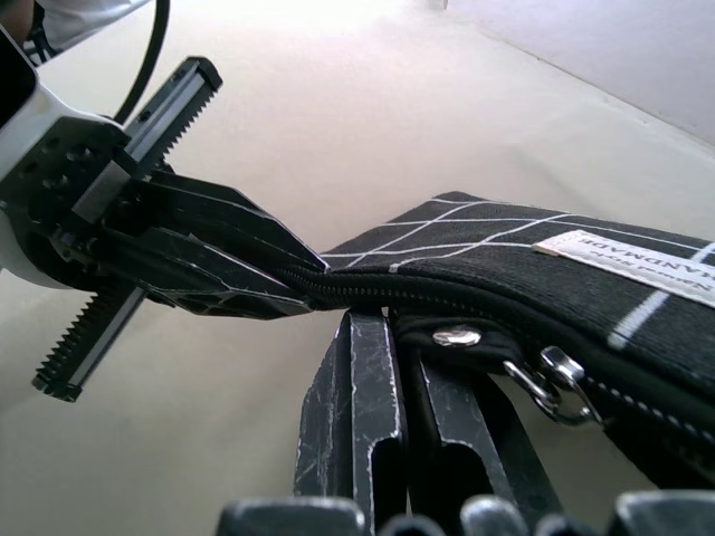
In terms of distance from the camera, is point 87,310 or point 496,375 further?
point 87,310

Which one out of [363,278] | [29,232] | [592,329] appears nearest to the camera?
[592,329]

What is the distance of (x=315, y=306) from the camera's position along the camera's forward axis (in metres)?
0.105

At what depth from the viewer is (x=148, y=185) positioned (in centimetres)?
13.4

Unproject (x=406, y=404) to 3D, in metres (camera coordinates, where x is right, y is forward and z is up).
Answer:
(0.008, 0.065, -0.020)

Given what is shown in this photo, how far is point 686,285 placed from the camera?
0.067 meters

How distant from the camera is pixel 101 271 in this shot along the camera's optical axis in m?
0.135

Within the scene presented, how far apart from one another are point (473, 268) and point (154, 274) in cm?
8.7

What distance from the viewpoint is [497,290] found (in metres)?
0.070

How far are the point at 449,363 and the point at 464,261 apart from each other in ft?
0.068

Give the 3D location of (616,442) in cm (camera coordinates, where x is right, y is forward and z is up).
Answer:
(3.8, 6.3, -2.5)

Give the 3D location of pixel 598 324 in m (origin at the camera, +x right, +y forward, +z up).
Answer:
(0.034, 0.062, -0.008)

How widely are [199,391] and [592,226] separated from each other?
6.49 inches

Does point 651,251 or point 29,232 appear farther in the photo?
point 29,232

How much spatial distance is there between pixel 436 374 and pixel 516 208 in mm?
73

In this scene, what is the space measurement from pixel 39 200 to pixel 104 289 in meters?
0.031

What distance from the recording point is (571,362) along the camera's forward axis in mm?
62

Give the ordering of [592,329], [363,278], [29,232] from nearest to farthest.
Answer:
1. [592,329]
2. [363,278]
3. [29,232]

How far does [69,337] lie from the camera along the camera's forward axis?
0.431ft

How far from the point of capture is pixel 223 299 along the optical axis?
11.2 cm

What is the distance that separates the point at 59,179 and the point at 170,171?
34 mm

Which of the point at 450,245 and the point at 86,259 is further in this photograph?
the point at 86,259

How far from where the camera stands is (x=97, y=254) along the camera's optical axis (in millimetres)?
127
